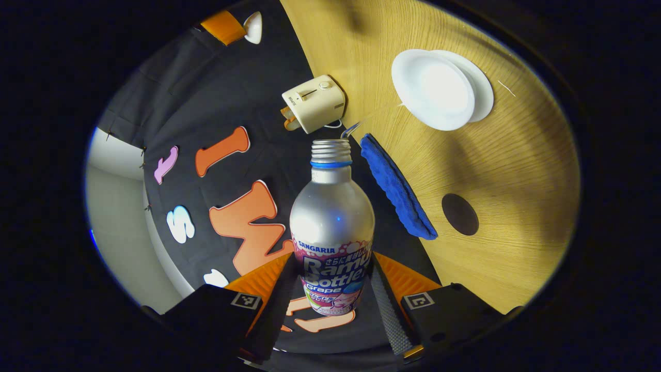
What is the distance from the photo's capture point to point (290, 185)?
1.820 ft

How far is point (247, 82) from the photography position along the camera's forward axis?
452mm

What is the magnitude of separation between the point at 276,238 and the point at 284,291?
458mm

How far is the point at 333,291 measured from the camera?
10.5 centimetres

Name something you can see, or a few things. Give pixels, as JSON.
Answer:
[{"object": "water bottle", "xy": [332, 227]}]

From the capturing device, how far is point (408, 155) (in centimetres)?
30.5

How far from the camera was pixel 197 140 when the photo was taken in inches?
19.89

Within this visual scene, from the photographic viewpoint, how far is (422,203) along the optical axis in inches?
14.06

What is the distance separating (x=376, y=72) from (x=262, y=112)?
469 mm

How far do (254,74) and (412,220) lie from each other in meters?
0.780

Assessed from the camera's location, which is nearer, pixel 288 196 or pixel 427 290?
pixel 427 290

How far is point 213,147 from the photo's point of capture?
53.7 centimetres

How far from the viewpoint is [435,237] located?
34.9 centimetres

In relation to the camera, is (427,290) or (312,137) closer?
(427,290)

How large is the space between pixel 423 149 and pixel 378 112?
141 millimetres

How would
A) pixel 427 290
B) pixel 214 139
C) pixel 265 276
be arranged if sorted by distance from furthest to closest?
pixel 214 139 → pixel 265 276 → pixel 427 290

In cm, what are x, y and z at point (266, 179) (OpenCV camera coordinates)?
(-23.1, -4.0, 56.4)

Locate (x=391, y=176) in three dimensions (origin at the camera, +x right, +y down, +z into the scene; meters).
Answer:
(0.147, -0.034, 0.381)
